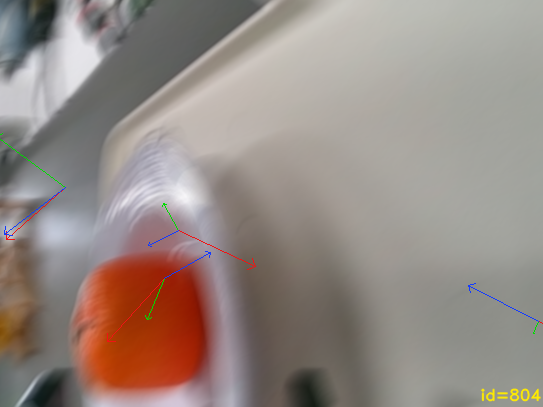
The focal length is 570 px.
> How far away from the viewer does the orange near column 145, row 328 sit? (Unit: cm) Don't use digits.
twenty-five centimetres
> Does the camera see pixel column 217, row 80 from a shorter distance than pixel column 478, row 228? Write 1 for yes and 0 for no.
0
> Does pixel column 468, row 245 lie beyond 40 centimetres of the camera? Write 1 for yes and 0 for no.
0
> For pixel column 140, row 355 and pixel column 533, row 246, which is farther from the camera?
pixel column 140, row 355
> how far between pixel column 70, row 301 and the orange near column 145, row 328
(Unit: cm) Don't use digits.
forty centimetres
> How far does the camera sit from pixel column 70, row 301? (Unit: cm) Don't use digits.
sixty-two centimetres
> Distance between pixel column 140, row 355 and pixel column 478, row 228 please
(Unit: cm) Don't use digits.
seventeen centimetres
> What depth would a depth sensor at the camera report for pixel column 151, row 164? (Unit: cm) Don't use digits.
twenty-six centimetres
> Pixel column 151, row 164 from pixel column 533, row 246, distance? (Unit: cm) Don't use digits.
eighteen centimetres
